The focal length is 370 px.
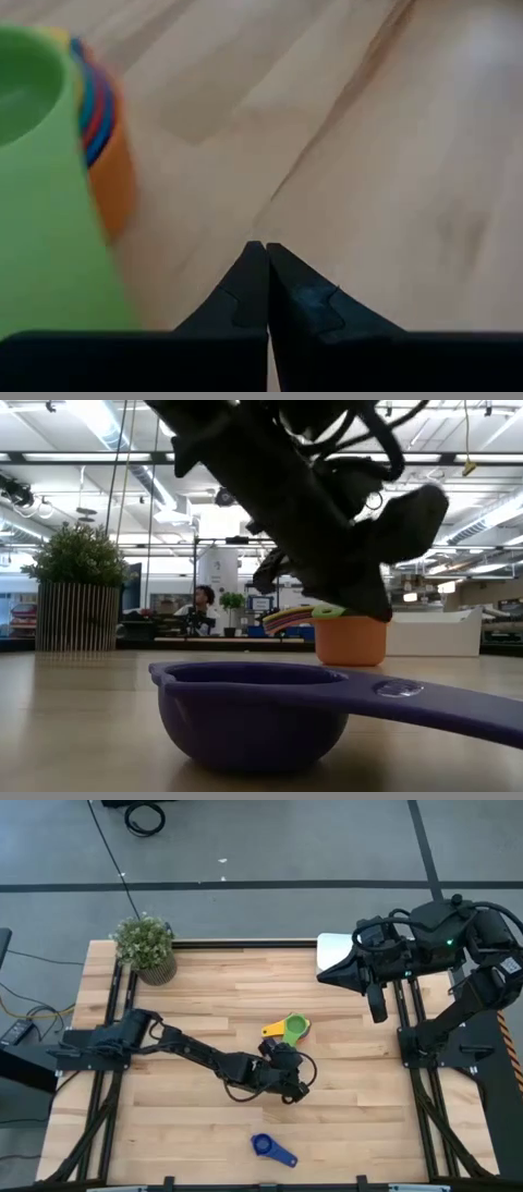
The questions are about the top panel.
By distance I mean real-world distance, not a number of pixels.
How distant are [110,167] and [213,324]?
0.090m

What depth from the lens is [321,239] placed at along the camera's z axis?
170 millimetres

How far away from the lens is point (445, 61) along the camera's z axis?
0.245 metres

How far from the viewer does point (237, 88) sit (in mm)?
217

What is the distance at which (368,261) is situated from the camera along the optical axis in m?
0.166

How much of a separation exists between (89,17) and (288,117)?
156 mm

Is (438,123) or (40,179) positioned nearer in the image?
(40,179)

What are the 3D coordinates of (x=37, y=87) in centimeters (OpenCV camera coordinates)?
(-7.7, -3.7, 12.2)

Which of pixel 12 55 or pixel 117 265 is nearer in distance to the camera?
pixel 12 55

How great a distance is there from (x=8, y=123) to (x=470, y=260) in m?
0.192

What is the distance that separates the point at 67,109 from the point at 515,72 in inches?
10.37

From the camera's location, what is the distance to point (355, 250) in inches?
6.62

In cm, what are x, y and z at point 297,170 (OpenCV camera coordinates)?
(1.8, -1.3, 18.9)

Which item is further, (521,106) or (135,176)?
(521,106)

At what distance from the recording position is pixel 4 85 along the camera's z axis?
0.122 meters

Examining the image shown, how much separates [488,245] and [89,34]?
0.258 meters

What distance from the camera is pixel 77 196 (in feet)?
0.336

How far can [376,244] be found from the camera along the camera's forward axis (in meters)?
0.171

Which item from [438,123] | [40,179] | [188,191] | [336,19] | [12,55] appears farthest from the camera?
[336,19]

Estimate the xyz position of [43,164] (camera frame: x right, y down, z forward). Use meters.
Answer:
(-0.061, -0.009, 0.099)

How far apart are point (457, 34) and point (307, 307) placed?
0.871ft

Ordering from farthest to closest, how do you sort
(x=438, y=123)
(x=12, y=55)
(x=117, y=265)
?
(x=438, y=123) → (x=117, y=265) → (x=12, y=55)

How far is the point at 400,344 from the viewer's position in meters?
0.039
